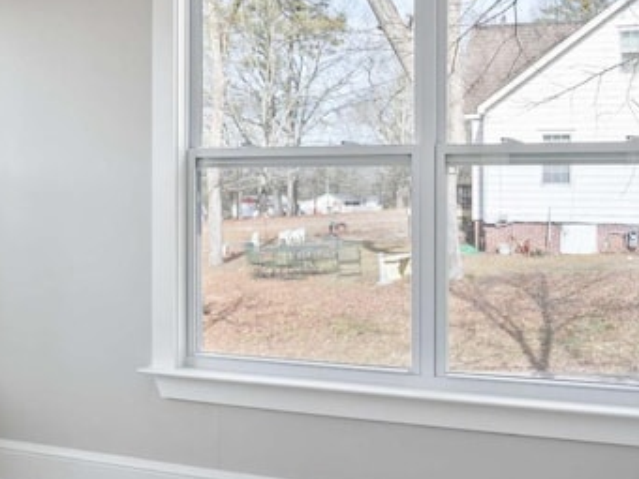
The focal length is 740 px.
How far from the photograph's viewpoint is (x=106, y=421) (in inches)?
121

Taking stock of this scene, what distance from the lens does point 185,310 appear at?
298 cm

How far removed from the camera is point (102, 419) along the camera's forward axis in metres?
3.08

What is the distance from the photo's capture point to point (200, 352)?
118 inches

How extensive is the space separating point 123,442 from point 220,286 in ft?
2.50

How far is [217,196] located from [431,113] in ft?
3.01

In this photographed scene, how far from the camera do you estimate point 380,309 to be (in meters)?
2.77

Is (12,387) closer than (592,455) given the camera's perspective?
No

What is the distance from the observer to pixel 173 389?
2.95 meters

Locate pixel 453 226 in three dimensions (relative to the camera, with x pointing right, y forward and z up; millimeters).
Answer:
(484, 2653, 49)

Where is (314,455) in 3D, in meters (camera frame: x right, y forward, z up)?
(-0.02, 2.79, -0.80)

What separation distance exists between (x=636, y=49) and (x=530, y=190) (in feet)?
1.89

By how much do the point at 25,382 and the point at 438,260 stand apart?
73.2 inches

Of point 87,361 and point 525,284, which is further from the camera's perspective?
point 87,361

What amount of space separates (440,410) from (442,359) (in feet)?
0.59

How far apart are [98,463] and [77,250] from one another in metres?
0.88

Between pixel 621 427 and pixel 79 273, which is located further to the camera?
pixel 79 273

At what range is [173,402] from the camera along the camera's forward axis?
297cm

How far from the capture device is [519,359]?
2613 millimetres

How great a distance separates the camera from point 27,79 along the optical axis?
310 cm

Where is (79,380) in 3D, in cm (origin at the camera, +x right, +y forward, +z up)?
(-100, 311, -59)
